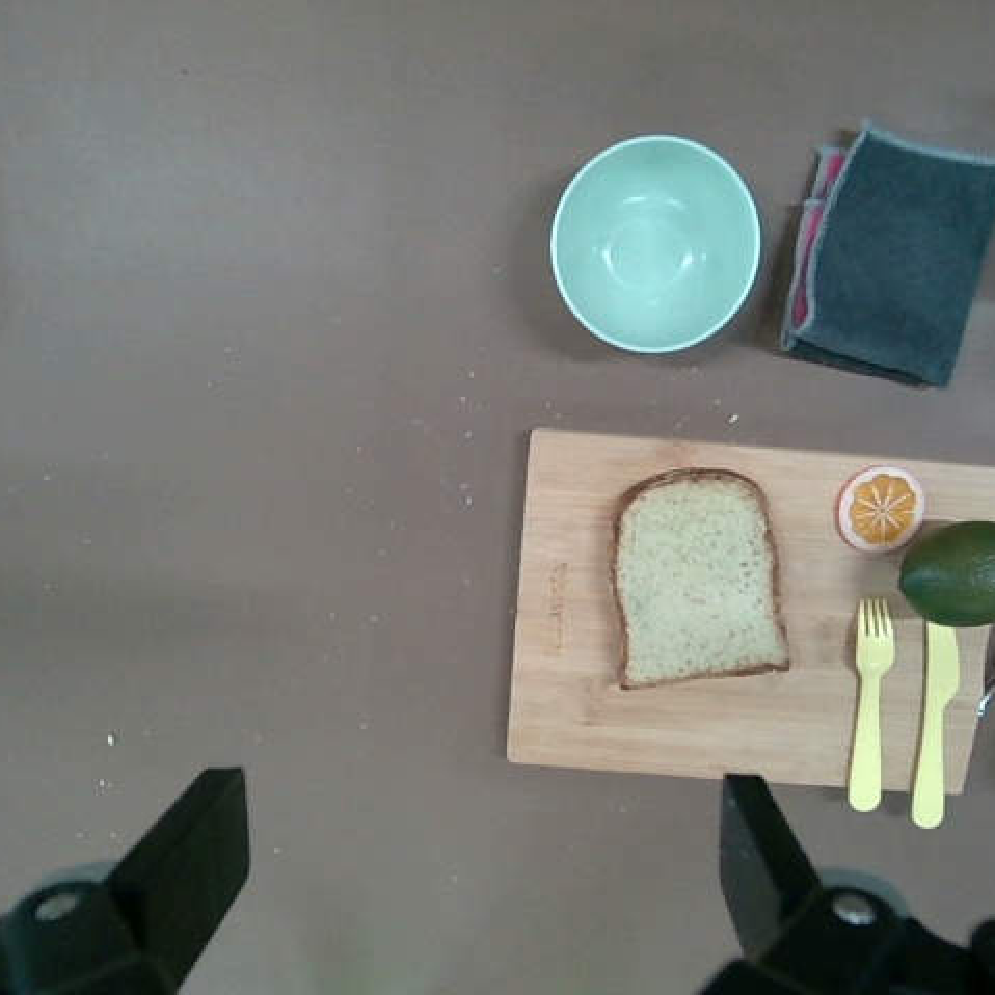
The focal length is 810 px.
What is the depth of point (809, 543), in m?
0.535
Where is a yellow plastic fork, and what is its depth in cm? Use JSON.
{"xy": [875, 651], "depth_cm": 53.8}
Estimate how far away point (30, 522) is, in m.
0.554
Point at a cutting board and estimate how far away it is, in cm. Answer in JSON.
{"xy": [782, 725], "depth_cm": 56.4}
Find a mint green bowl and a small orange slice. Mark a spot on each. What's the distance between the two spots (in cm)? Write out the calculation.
Mint green bowl: pixel (657, 227), depth ≈ 49.3 cm
Small orange slice: pixel (879, 512), depth ≈ 52.5 cm
Offset in the image plane ≈ 23.1 cm
Depth offset = 52.5 - 49.3 = 3.2 cm
Straight-line distance = √(offset in the image plane² + depth offset²) = √(23.1² + 3.2²) = 23.3 cm
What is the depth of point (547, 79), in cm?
49.1
